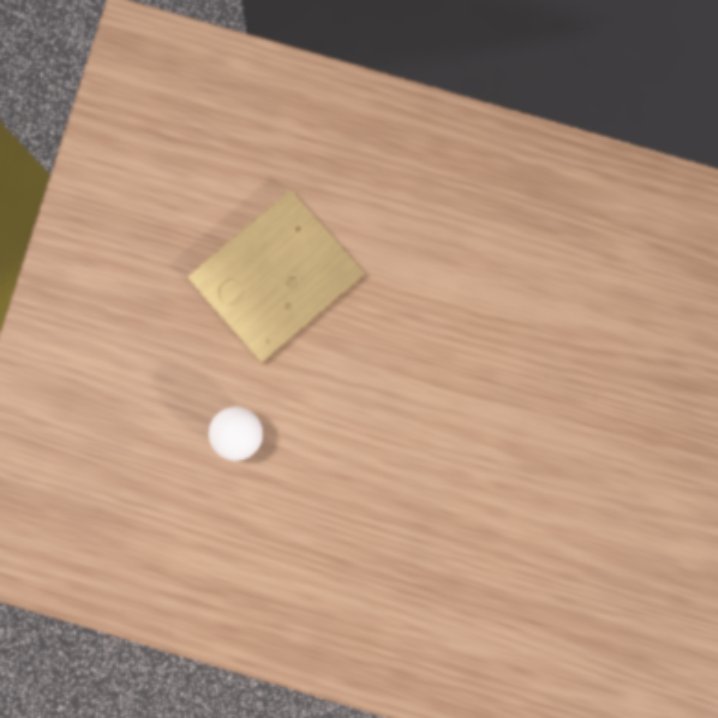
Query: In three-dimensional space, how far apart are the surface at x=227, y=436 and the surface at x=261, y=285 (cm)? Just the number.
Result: 13.1
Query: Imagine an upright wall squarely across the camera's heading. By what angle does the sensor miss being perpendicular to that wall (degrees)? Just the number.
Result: 8
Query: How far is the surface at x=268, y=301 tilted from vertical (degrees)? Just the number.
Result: 90
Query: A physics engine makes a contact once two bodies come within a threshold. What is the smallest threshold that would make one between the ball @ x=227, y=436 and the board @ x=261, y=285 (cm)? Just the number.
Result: 4.1
